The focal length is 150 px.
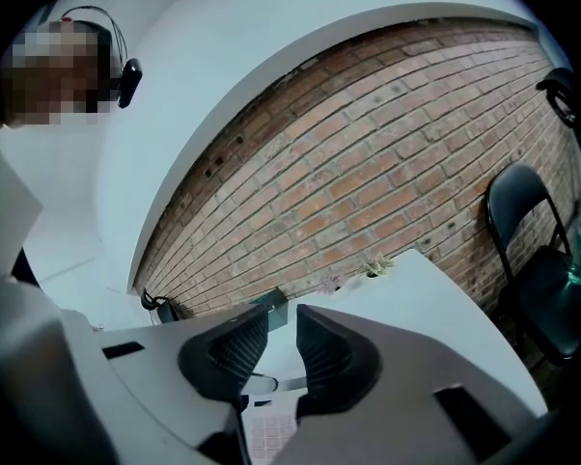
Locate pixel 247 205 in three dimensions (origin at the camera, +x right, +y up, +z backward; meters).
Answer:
(-0.161, 0.100, -0.528)

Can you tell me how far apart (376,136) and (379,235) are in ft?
1.00

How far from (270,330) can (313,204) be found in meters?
0.45

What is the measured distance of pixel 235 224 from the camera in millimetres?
566

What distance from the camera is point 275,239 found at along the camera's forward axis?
1.748 feet

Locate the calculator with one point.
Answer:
(265,432)

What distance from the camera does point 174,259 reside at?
30.50 inches

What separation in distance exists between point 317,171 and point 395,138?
265mm

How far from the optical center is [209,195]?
1.860ft

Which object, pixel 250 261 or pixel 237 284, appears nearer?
pixel 250 261

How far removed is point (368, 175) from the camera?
0.39 m

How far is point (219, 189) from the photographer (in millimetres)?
545

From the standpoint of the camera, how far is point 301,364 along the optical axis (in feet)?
0.87

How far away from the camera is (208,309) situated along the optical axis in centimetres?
79.5

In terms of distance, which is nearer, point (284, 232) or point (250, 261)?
point (284, 232)

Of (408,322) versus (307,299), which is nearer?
(408,322)

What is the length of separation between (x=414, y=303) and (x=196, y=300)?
3.615 ft

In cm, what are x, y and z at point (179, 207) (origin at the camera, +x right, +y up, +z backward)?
(-57.4, 12.8, -64.2)
